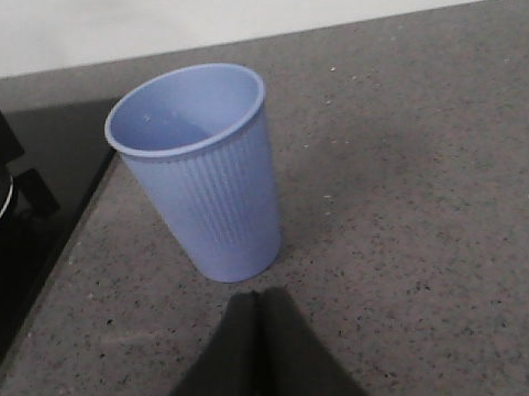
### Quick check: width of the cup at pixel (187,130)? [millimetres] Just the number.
69

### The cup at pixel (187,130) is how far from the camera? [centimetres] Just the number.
30.8

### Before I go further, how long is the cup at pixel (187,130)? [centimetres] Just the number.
11.6

